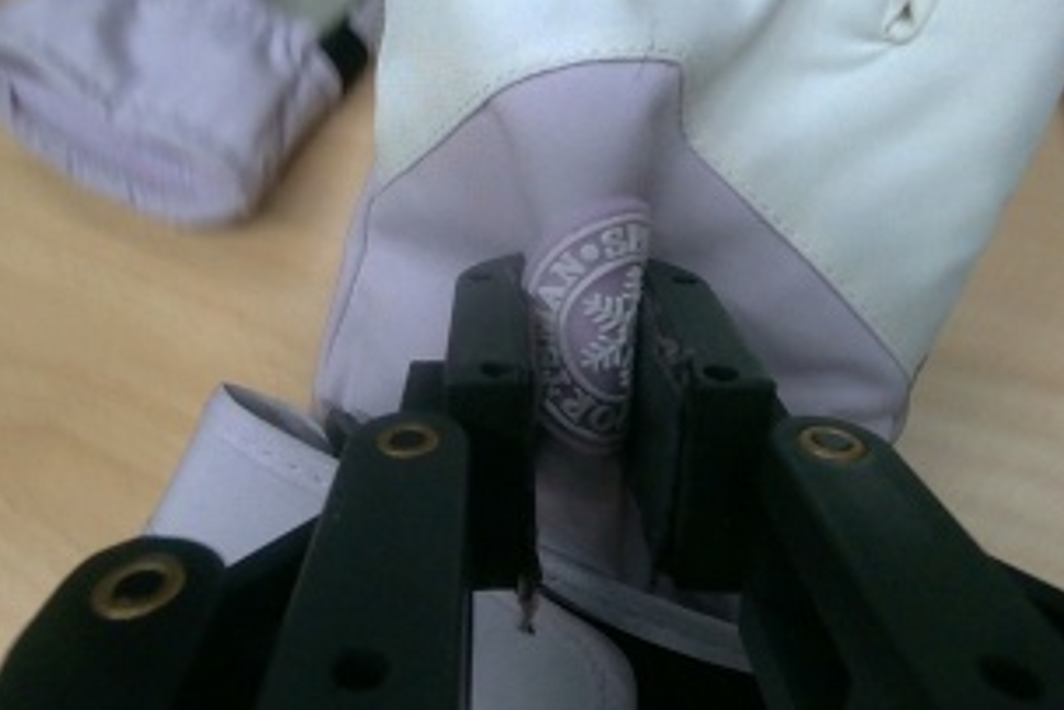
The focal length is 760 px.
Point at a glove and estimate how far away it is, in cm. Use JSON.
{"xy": [726, 68], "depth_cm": 9.5}
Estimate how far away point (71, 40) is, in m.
0.217
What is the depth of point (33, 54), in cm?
21.3
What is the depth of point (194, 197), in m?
0.217
